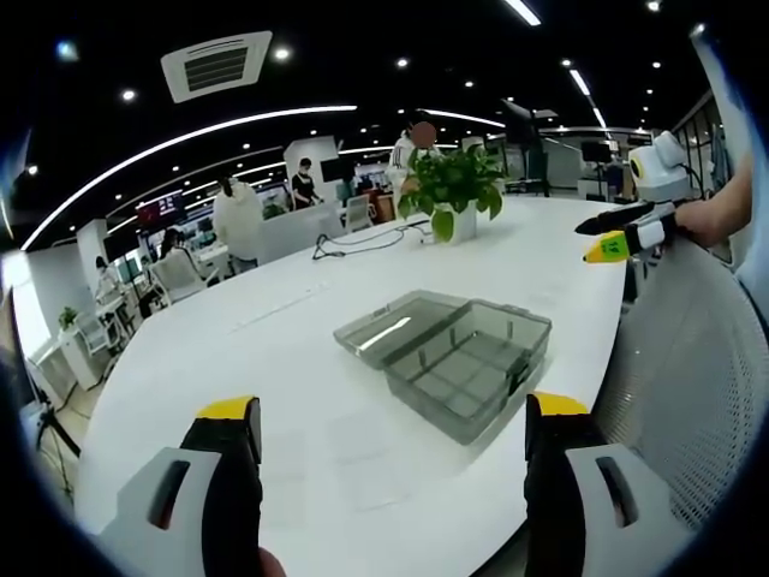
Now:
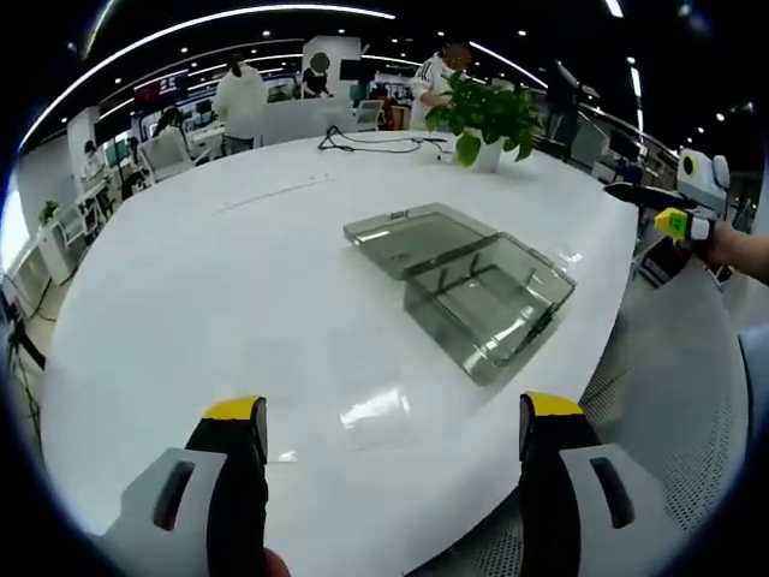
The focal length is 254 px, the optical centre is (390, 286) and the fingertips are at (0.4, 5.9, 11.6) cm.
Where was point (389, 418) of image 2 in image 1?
[385, 485]
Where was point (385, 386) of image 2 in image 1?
[378, 459]
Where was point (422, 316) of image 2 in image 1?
[406, 398]
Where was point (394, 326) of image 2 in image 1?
[383, 410]
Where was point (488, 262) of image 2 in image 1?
[468, 331]
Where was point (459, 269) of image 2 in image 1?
[440, 346]
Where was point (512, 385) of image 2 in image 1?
[500, 438]
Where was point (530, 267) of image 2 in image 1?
[507, 322]
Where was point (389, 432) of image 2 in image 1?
[385, 495]
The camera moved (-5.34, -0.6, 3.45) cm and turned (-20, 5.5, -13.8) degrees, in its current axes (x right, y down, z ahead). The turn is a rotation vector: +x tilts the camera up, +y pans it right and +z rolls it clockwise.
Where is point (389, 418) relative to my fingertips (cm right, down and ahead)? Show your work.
Match in image 1: (385, 485)
Lens distortion: too large to triangulate
Depth: about 16.6 cm
Right of the camera: about -0.1 cm
Down from the camera: about 9.5 cm
Offset = (right, down, depth) - fingertips = (-0.1, 9.5, 16.6) - (0.4, 5.9, 11.6) = (-0.5, 3.6, 5.0) cm
Between the fingers? no
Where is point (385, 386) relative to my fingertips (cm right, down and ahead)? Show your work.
Match in image 1: (378, 459)
Lens distortion: too large to triangulate
Depth: about 18.5 cm
Right of the camera: about -0.4 cm
Down from the camera: about 7.7 cm
Offset = (right, down, depth) - fingertips = (-0.4, 7.7, 18.5) - (0.4, 5.9, 11.6) = (-0.8, 1.8, 6.9) cm
Between the fingers? no
